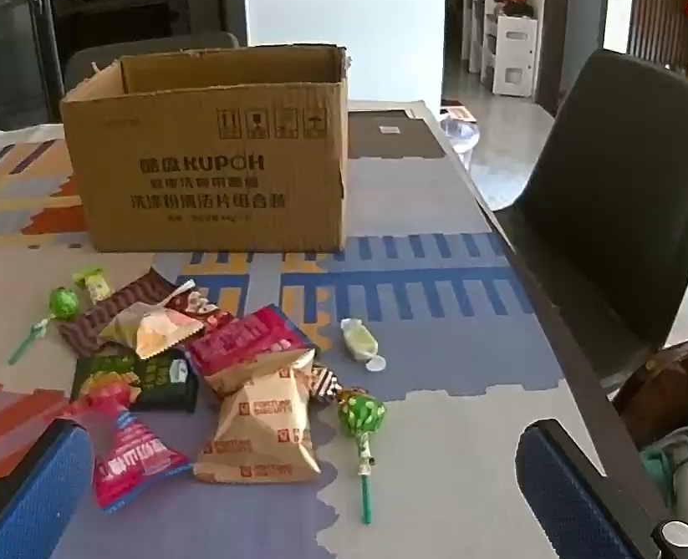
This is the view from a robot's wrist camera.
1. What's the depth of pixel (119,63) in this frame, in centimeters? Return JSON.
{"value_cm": 46.0}
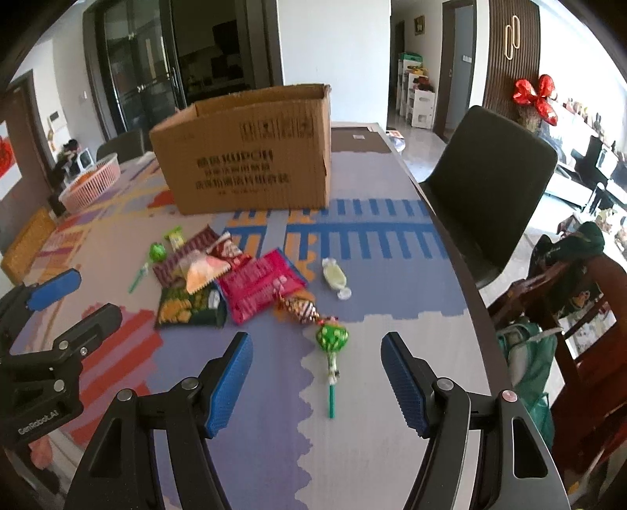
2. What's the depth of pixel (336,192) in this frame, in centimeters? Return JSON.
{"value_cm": 34.7}
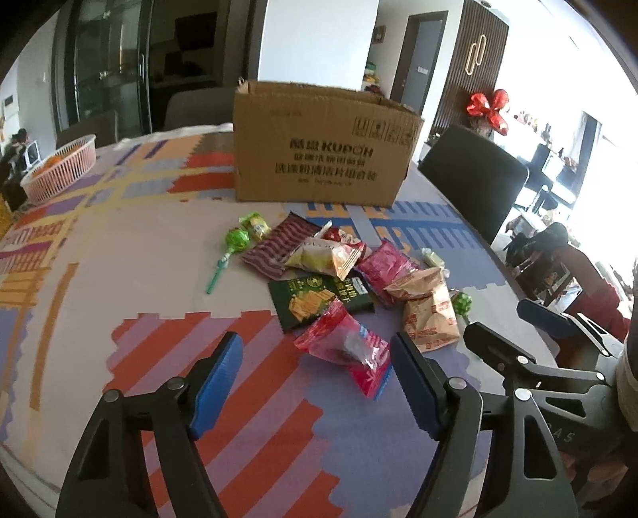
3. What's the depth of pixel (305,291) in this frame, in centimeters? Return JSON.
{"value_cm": 21.7}
